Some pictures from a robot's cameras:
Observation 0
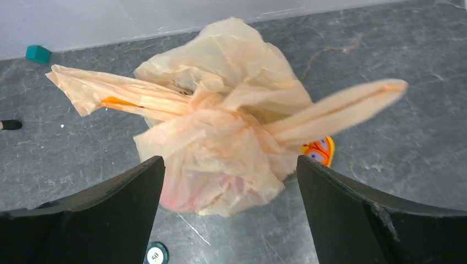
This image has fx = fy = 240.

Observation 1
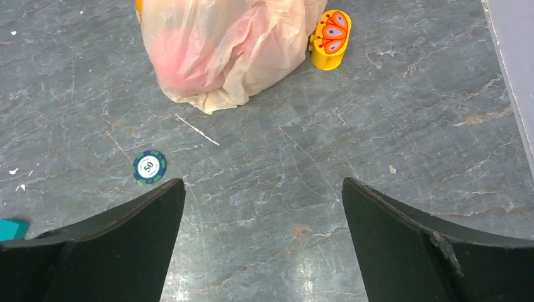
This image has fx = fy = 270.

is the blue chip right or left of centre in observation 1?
Left.
